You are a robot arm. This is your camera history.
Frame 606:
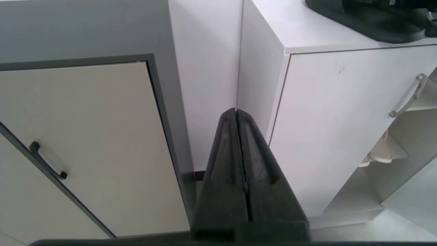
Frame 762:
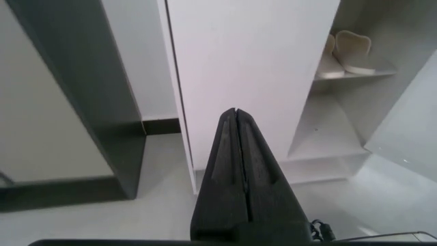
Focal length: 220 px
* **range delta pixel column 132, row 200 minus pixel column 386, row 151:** 4.0 in.
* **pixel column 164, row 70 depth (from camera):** 26.5 in.
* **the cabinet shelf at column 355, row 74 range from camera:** 19.2 in.
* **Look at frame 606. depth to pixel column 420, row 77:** 13.5 in.
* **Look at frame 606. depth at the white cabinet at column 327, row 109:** 14.5 in.
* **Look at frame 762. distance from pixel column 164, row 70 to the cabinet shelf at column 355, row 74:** 19.5 in.
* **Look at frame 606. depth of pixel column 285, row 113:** 14.3 in.
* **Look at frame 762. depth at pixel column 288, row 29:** 13.2 in.
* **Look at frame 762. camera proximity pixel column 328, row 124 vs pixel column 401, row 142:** Pixel column 401, row 142.
